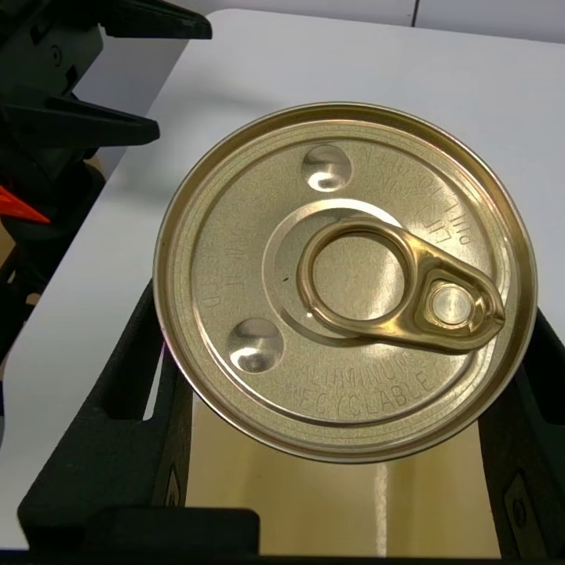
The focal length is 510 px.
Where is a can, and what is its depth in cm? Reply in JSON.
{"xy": [345, 279], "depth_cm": 9.3}
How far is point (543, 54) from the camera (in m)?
0.461
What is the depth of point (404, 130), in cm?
10.5
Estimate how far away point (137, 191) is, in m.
0.368
